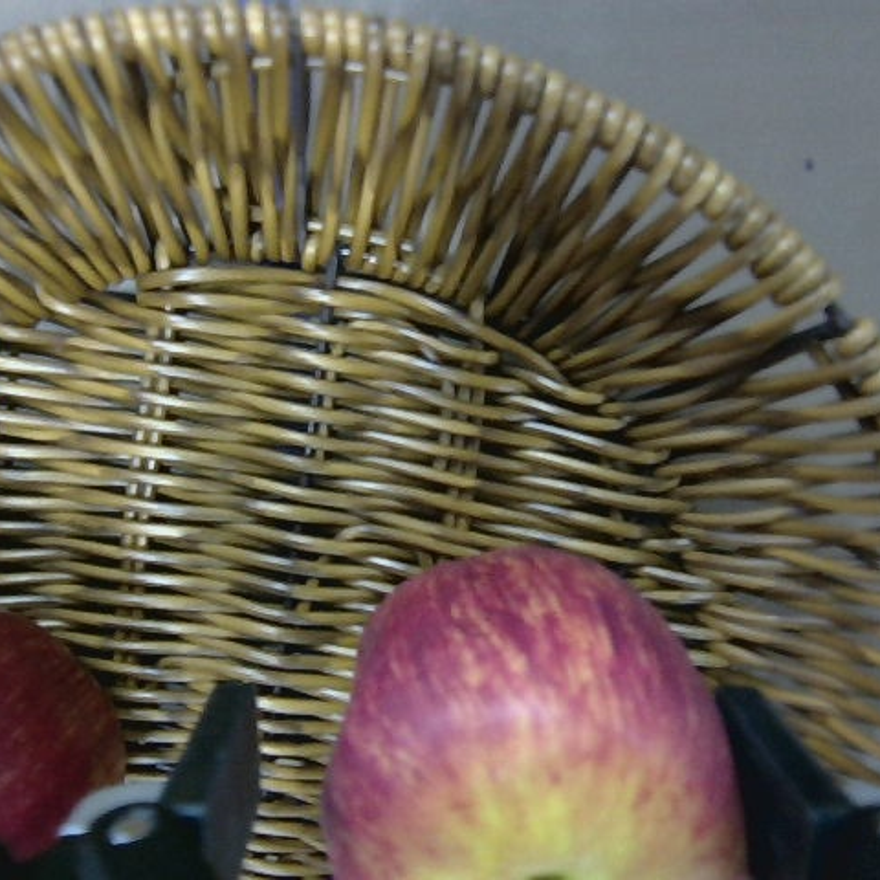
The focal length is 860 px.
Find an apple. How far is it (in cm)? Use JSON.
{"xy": [532, 734], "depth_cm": 11.2}
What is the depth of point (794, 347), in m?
0.143
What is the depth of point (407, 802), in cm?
11.5
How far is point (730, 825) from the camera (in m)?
0.118
